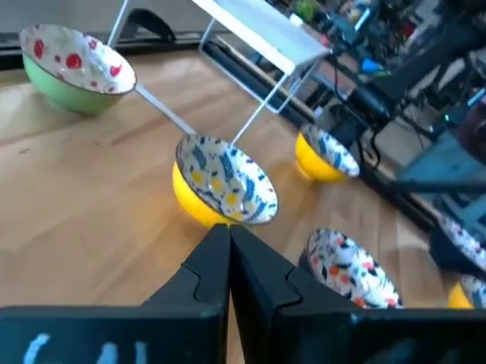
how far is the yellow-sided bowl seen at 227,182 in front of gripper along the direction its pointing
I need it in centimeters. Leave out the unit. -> 26.4
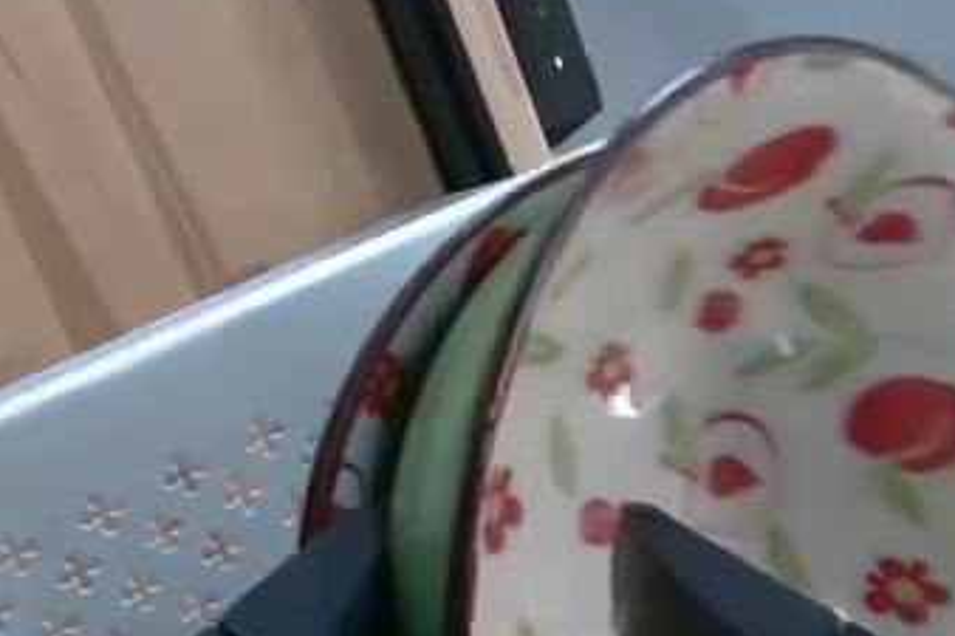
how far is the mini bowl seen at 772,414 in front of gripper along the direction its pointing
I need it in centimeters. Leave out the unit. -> 4.5
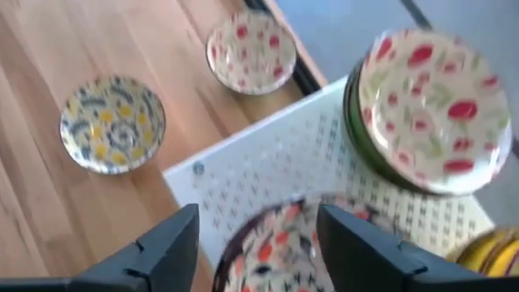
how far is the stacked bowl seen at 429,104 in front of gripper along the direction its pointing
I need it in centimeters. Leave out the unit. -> 14.4
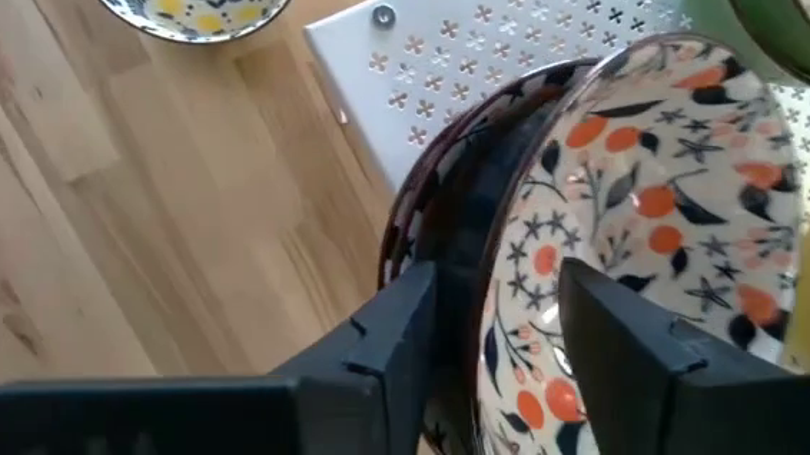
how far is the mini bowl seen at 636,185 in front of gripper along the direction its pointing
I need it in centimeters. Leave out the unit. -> 4.8
